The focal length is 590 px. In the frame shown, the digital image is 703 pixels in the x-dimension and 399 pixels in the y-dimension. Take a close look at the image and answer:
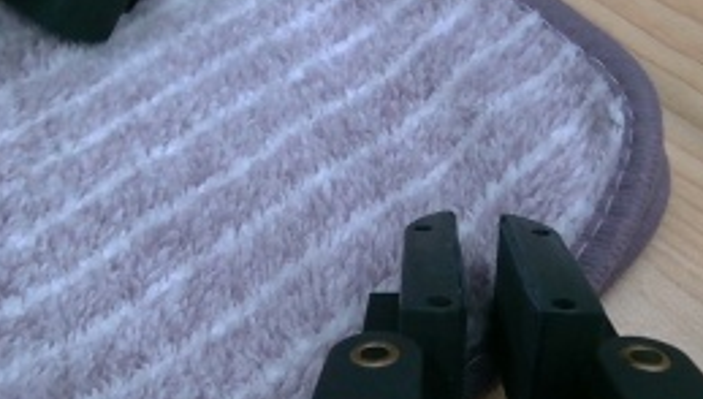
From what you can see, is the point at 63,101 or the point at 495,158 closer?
the point at 495,158

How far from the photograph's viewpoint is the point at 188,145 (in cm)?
14.0

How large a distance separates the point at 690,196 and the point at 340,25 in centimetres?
9.7

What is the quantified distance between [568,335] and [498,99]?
82 mm

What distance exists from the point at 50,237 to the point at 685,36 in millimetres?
162

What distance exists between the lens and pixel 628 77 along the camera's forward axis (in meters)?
0.13

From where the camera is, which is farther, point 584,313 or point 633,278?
point 633,278

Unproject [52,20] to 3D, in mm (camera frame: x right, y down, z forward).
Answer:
(-66, -40, 146)

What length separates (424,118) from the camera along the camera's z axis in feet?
0.46

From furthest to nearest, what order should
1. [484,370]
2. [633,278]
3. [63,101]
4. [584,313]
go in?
1. [63,101]
2. [633,278]
3. [484,370]
4. [584,313]

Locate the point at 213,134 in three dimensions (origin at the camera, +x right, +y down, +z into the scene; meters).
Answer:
(-0.031, -0.015, 0.142)

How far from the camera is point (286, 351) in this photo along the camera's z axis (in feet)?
0.31

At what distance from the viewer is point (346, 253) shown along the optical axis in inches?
4.35

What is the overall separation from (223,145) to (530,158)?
6.9 cm

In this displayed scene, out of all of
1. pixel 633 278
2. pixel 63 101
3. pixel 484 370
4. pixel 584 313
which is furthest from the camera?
pixel 63 101

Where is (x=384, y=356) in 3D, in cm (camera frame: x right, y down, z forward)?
(0.4, 1.9, 6.8)

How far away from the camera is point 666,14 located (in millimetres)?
157

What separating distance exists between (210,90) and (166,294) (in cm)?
5.4

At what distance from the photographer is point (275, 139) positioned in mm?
140

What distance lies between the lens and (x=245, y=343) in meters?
0.10

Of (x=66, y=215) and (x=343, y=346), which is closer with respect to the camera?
(x=343, y=346)

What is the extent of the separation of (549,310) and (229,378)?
0.164ft

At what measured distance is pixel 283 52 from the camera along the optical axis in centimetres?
15.7
